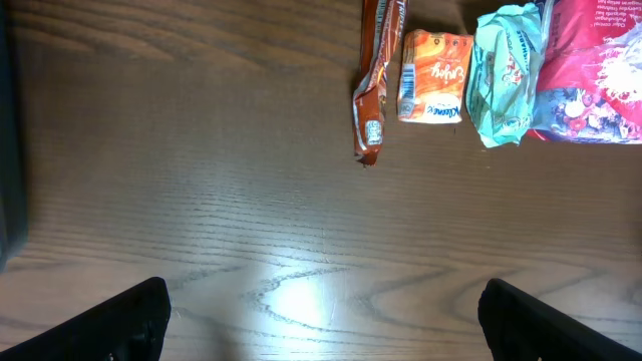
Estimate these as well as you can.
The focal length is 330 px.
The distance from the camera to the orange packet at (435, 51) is 26.1 centimeters.
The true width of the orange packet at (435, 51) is 5.4 centimeters.
